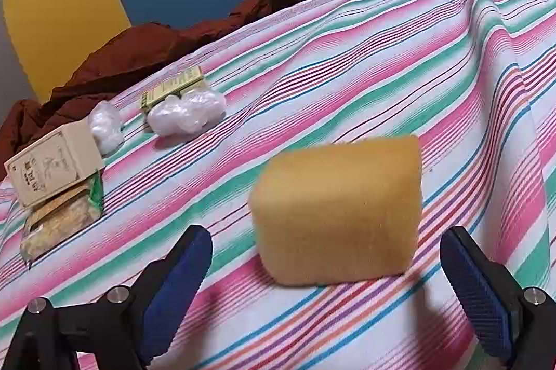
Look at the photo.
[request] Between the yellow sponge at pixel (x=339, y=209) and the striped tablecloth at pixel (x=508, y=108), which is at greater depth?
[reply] The striped tablecloth.
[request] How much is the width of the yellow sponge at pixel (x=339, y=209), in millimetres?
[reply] 70 mm.
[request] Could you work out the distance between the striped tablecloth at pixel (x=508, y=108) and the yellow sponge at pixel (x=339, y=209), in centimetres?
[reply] 12.4 cm.
